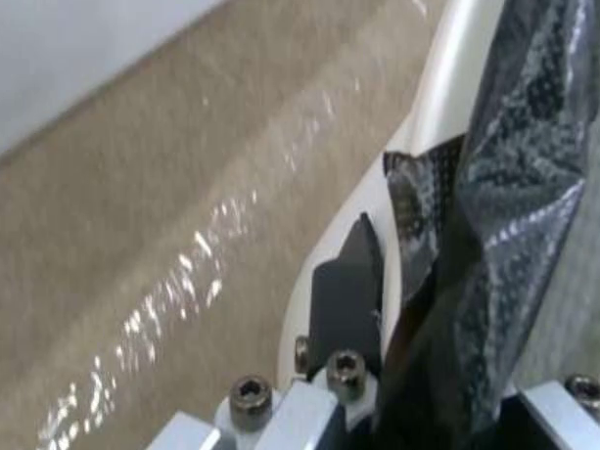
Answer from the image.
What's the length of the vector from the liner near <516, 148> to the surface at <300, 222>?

Approximately 499 mm.

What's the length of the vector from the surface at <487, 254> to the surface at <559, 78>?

Approximately 29 mm.

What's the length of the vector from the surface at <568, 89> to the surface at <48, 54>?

Approximately 489 mm.

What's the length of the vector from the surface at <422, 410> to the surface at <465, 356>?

Approximately 12 mm.

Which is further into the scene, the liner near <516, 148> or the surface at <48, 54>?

The surface at <48, 54>.

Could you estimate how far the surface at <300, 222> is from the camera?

Approximately 586 mm.

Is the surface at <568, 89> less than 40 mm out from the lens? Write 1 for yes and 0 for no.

0

